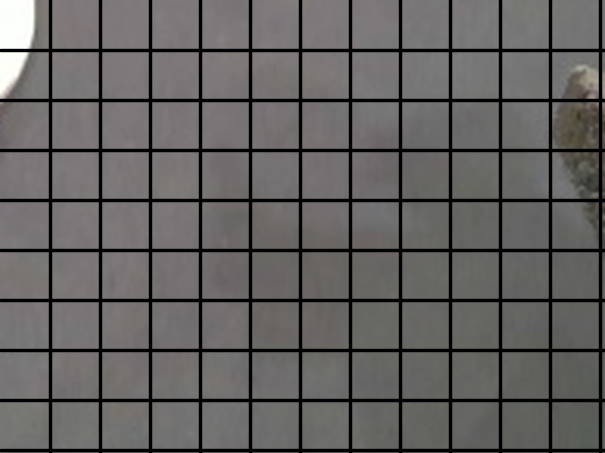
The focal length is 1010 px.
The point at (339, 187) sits 0.410 metres from the camera.
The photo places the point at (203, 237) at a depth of 0.398 metres.
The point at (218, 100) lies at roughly 0.415 metres from the camera.
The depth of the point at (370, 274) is 0.402 metres.
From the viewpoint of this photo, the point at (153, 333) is 0.385 metres away.
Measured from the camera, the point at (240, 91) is 0.417 metres away.
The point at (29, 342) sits 0.378 metres from the camera.
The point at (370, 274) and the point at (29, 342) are 0.133 metres apart.
